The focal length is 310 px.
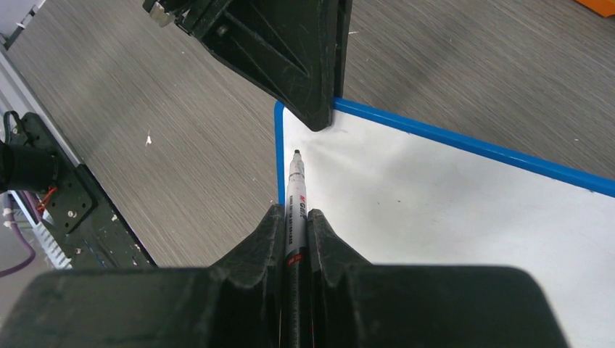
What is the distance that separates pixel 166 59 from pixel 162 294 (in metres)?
0.466

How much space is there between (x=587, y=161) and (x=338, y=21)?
11.66 inches

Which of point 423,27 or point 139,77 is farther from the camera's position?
point 139,77

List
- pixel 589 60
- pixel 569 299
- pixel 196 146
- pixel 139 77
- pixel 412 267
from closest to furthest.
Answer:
pixel 412 267 → pixel 569 299 → pixel 589 60 → pixel 196 146 → pixel 139 77

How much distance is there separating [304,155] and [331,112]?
0.139 ft

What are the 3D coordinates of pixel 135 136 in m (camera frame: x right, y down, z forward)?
(-0.232, -0.057, 0.432)

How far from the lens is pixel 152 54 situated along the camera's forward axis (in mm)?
434

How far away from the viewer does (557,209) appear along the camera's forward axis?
0.152 metres

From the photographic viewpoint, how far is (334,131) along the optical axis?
0.182m

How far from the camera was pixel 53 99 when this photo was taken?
481 millimetres

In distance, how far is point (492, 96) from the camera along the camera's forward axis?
0.317m

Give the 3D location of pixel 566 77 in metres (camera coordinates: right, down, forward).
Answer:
(0.255, -0.097, 0.301)

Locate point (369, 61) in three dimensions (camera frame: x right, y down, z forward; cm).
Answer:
(7.4, -13.2, 35.4)

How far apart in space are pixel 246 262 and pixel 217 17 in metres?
0.104

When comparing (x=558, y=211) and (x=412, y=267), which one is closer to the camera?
(x=412, y=267)

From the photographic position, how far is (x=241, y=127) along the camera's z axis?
38.9 centimetres

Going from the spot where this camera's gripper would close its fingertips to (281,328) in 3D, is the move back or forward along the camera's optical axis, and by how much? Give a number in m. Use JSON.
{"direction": "back", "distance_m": 0.058}

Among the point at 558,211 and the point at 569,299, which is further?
the point at 569,299

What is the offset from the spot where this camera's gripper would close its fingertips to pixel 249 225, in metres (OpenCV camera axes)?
(-0.062, 0.039, 0.227)

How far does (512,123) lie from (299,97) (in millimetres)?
257

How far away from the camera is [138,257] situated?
41.5 centimetres

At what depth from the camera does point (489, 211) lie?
0.562 feet

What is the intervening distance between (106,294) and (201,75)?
1.379 feet

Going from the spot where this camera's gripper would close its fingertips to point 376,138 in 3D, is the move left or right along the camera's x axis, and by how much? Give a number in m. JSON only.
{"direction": "right", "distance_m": 0.043}

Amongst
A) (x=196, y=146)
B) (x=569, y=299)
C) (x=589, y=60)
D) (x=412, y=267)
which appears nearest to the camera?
(x=412, y=267)

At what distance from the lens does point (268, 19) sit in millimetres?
138

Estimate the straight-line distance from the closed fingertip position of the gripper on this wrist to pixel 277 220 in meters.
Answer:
0.026
